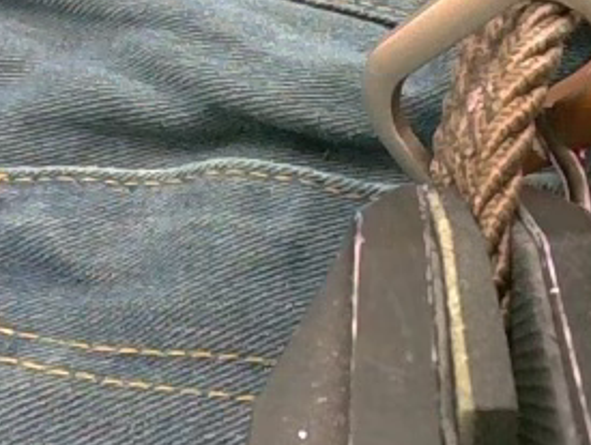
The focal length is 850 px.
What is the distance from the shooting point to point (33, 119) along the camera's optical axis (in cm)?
17.2

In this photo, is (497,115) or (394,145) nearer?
(497,115)

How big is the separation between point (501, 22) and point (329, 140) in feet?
0.222

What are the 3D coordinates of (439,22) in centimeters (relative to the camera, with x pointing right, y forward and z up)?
(1.6, 9.5, 2.3)

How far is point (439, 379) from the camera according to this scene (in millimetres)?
64

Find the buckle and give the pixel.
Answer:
(570, 56)

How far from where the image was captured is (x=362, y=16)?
192 millimetres

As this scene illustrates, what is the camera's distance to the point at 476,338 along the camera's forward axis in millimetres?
66

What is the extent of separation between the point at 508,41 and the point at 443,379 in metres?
0.041

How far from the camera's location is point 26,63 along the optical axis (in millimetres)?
182

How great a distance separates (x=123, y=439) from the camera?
0.402 ft

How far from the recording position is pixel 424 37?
98 millimetres

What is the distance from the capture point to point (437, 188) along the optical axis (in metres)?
0.084

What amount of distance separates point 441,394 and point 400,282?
0.011m

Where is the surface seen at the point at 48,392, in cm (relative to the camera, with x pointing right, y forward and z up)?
(-3.5, 12.8, -2.4)

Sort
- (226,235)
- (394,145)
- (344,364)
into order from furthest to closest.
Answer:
1. (226,235)
2. (394,145)
3. (344,364)

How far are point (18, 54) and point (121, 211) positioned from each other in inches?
2.11

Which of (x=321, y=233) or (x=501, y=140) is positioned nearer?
(x=501, y=140)
